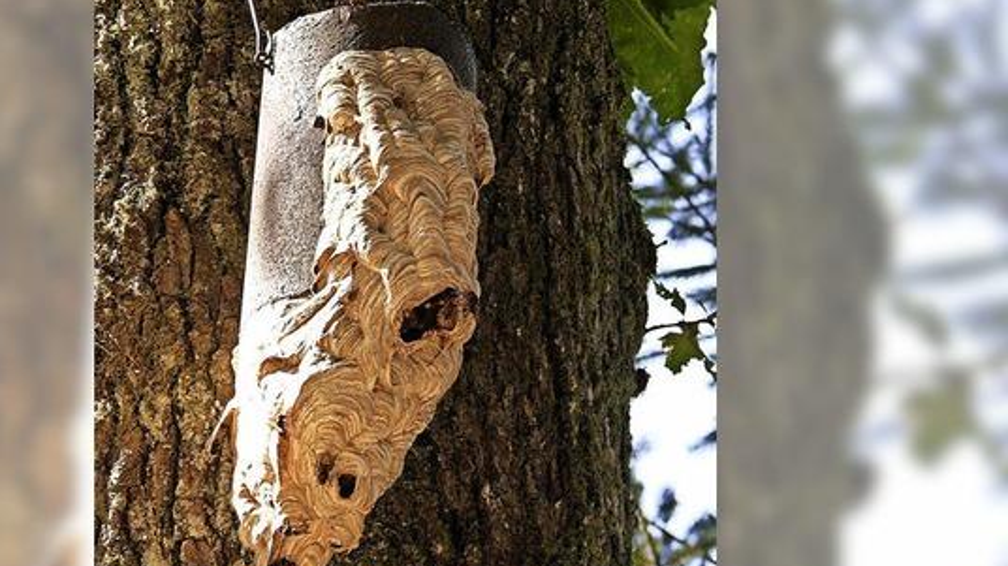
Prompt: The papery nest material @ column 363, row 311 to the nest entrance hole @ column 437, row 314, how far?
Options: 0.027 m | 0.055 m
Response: 0.055 m

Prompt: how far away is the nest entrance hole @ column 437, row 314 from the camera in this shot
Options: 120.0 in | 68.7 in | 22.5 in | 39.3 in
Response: 68.7 in

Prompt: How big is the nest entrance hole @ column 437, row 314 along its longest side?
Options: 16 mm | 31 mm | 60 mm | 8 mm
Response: 60 mm

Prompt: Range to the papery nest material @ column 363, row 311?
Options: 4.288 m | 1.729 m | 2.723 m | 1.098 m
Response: 1.729 m

